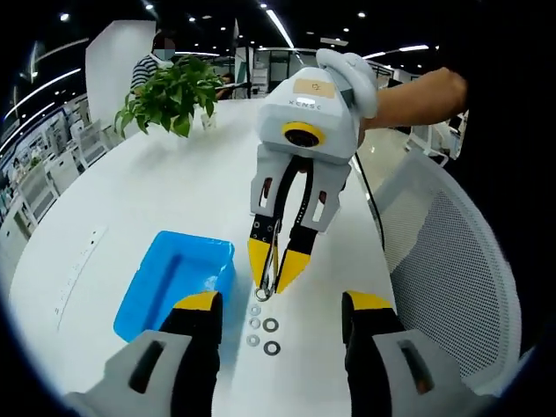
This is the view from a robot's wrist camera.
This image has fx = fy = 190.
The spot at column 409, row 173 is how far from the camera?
29.7 cm
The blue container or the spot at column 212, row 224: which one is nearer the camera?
the blue container
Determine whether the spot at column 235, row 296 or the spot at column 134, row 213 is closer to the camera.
the spot at column 235, row 296
